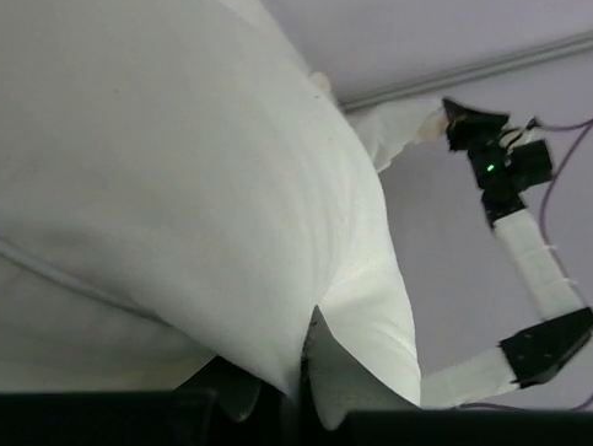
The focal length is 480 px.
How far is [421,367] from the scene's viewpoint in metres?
1.012

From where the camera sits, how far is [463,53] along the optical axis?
1.094 metres

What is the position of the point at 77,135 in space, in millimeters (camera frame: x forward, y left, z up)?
(107, 49, 19)

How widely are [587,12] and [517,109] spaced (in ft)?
0.712

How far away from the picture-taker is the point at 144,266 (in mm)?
99

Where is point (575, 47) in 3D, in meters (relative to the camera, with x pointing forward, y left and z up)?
(1.061, -0.601, 0.378)

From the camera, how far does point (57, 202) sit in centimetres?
9.9

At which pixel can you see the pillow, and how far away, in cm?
(107,162), 10.6 cm

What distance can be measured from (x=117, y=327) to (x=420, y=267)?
3.386 feet

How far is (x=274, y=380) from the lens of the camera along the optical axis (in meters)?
0.085

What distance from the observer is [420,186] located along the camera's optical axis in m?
1.134

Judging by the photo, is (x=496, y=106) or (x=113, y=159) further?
(x=496, y=106)

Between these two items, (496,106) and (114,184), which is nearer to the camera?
(114,184)

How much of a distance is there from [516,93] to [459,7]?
0.259m

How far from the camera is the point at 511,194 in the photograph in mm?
780

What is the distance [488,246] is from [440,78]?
42.1 cm

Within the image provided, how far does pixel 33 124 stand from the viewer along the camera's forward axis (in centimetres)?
10.5

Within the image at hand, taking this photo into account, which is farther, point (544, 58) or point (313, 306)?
point (544, 58)
